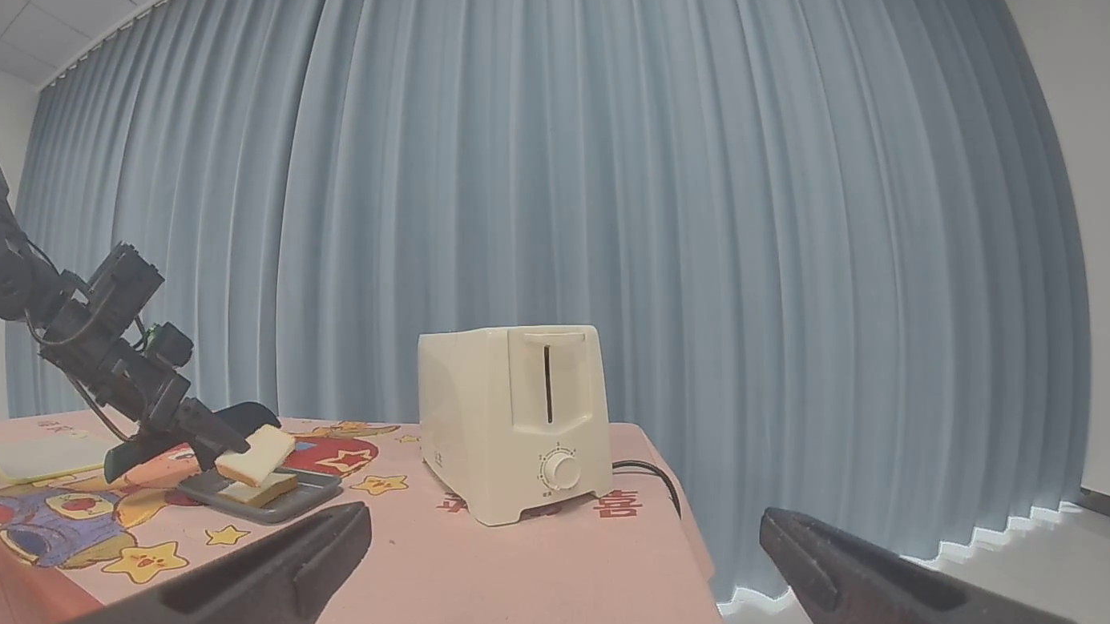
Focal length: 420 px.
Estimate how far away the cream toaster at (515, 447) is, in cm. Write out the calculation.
Real size: about 15.4 cm
Edge pixels: (506, 327), (521, 515)
Size in pixels = sqrt((521 - 506)^2 + (515 - 327)^2) = 189 px
Distance = focal length * real size / size in pixels = 420 * 15.4 / 189 = 34.2 cm
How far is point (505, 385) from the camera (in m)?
0.324
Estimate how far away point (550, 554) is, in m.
0.267
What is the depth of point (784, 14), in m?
1.187
